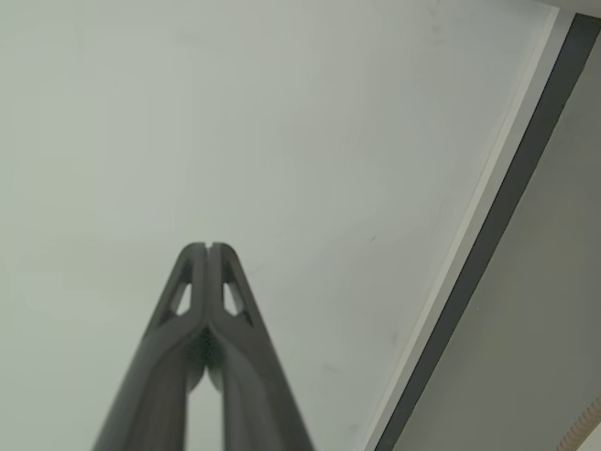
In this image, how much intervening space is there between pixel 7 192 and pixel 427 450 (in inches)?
32.62

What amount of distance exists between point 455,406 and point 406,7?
2.061ft

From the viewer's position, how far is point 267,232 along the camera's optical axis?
63.8 cm

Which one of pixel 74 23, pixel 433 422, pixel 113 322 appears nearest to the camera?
pixel 74 23

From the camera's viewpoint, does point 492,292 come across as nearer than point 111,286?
No

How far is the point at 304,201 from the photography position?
625 mm

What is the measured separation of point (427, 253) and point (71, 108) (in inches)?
21.28

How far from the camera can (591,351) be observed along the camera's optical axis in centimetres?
58.5

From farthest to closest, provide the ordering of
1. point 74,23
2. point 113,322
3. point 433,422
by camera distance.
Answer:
point 433,422
point 113,322
point 74,23

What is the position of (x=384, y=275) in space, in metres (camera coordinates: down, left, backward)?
(0.076, -0.124, -0.729)

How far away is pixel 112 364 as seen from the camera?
0.71 m

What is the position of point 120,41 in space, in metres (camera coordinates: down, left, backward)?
(-0.203, 0.196, -0.465)

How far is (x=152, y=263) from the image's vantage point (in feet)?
2.04

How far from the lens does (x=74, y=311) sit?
25.10 inches

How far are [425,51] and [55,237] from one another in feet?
1.72

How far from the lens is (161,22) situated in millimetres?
466

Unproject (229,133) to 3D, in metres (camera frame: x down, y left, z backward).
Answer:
(-0.115, 0.089, -0.550)

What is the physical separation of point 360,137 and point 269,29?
179 mm

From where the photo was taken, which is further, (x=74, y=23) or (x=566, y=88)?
(x=566, y=88)

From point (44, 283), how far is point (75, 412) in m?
0.30

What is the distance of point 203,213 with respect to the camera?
598mm

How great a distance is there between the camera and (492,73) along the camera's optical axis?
592 mm

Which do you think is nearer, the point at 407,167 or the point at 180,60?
the point at 180,60
